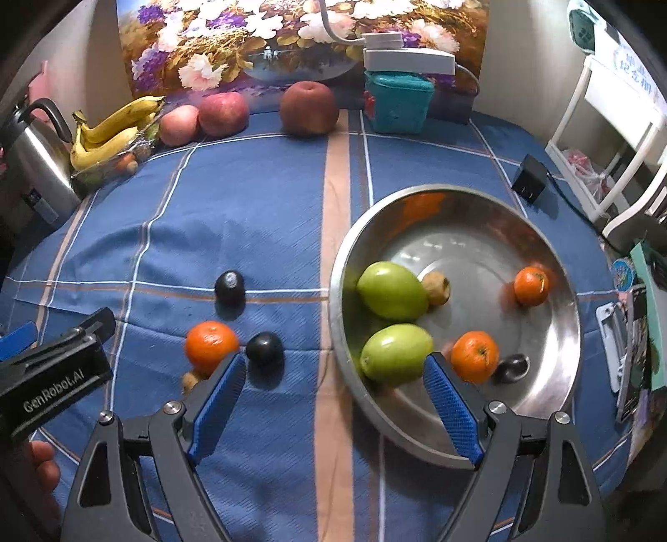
Operator: In terms of distance to the camera, which is greater: the point at (x=377, y=93) or the point at (x=407, y=262)?
Robot: The point at (x=377, y=93).
Operator: How far is it from the point at (x=402, y=466) over to the point at (x=374, y=499)?
Robot: 3.2 cm.
Operator: Tell me how far into the scene the point at (x=202, y=472) sits, measured from the camera.
Robot: 13.6 cm.
Operator: am i right that the point at (x=262, y=288) is further from camera than the point at (x=402, y=466)
(yes/no)
Robot: Yes.
Operator: What distance separates the point at (x=374, y=499) from the camera?
Robot: 13.1 cm.
Operator: Judge whether the point at (x=365, y=482) lies more than 30 cm away from the camera. (yes/no)
Robot: No.
Operator: how far the point at (x=202, y=472) from the point at (x=262, y=288)
Robot: 15.9 cm.
Operator: Estimate the true distance between the point at (x=377, y=93) and the point at (x=407, y=262).
Robot: 22.1 cm.
